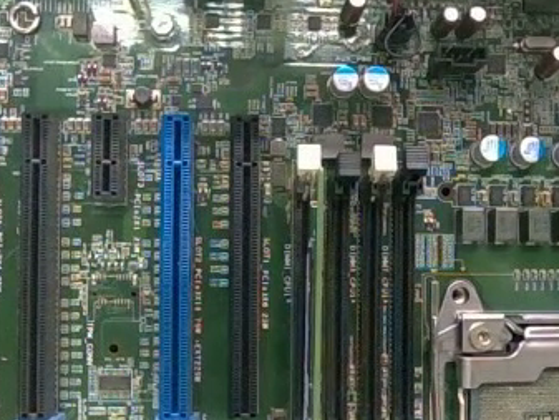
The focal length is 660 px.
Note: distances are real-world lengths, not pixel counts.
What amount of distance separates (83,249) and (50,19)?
72mm

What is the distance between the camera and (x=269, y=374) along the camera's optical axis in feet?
0.650

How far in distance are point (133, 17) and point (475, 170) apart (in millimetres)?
117

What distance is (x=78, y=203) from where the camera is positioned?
0.660 feet

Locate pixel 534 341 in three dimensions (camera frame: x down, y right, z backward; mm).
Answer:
(40, 79, -197)

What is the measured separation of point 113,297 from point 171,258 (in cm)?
2.3

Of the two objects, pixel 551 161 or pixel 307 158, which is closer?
pixel 307 158

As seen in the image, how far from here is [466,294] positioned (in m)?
0.203

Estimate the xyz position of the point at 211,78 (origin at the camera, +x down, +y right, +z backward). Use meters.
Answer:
(-0.040, -0.021, -0.207)

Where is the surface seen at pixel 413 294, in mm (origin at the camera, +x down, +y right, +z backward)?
(27, 42, -202)

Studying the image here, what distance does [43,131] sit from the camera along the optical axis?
20.0 cm

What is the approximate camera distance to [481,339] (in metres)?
0.198

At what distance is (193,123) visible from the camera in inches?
8.10

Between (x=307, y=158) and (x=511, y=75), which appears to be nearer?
(x=307, y=158)

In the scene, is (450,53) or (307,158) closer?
(307,158)

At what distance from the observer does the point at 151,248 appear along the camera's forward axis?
20.1 cm

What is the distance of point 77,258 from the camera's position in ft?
0.654

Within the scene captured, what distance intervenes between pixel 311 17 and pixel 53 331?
125mm

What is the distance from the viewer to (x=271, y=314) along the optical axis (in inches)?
7.89

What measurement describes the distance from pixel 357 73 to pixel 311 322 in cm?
7.7

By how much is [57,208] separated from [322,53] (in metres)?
0.095
